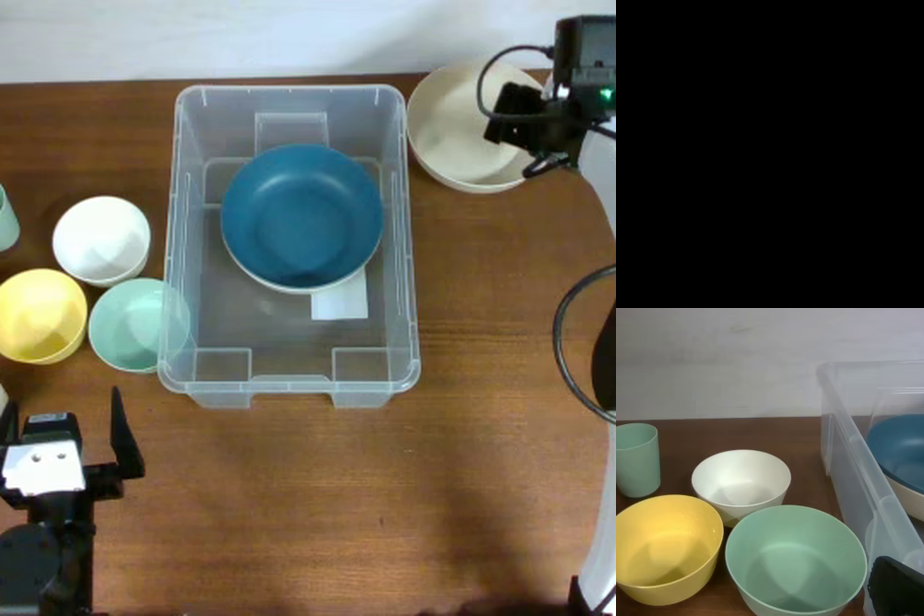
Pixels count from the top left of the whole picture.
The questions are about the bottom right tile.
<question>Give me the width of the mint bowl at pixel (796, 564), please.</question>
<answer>about 11.7cm</answer>
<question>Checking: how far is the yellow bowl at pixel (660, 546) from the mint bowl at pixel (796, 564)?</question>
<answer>about 14.0cm</answer>
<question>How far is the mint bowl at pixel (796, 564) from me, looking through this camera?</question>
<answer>about 30.1cm</answer>
